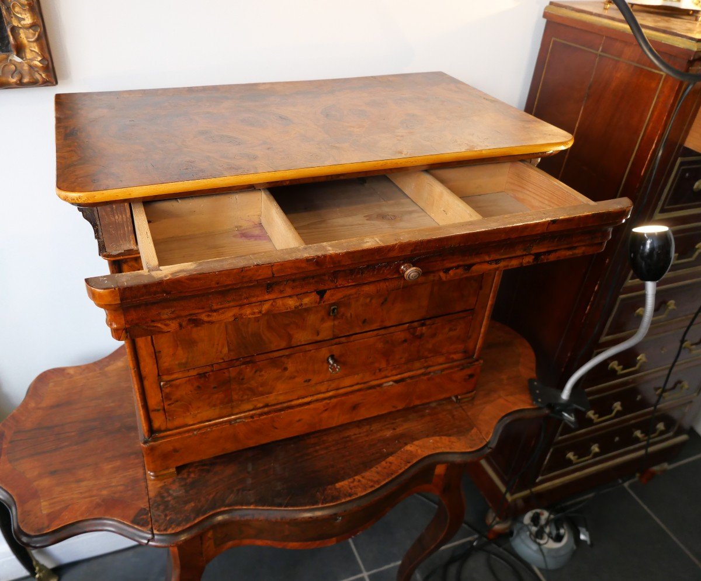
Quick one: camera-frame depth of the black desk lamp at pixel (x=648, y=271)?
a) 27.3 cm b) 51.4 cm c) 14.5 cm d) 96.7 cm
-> d
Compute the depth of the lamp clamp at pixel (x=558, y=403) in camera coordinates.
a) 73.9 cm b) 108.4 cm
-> b
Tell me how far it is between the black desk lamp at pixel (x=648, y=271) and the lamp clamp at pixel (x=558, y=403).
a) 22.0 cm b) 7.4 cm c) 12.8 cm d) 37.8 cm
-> a
